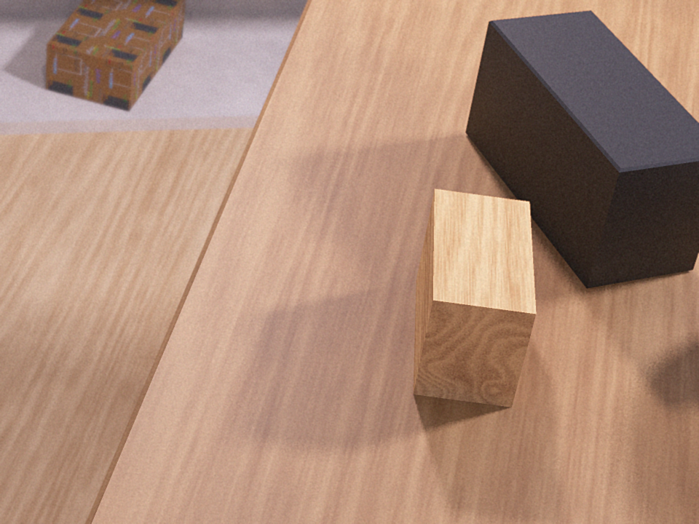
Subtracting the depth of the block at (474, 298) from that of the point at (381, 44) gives one hundred sixty-five millimetres.
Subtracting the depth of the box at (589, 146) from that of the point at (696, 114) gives one hundred four millimetres.
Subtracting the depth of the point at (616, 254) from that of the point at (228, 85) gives one thousand three hundred eighty-seven millimetres.
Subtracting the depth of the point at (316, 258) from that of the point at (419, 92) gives eighty-two millimetres.
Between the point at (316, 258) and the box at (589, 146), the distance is eighty-nine millimetres.
